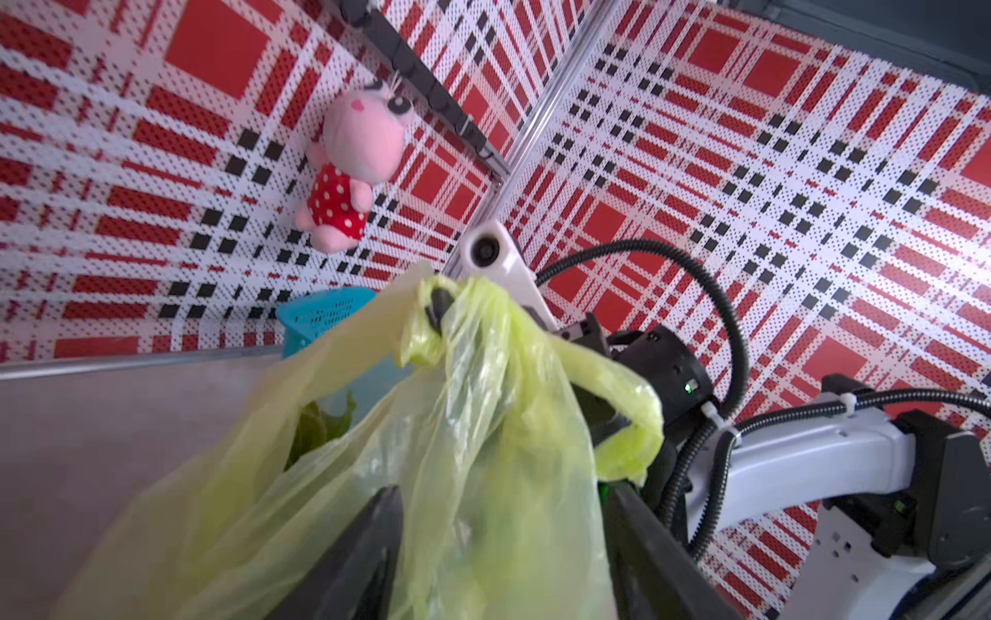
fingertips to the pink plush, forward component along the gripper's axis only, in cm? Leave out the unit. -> 37.0
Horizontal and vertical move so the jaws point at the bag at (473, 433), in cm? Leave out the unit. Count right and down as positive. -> (-0.9, -0.3)
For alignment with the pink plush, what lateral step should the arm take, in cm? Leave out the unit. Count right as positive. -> -16.6
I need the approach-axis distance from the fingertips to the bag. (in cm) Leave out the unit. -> 2.1
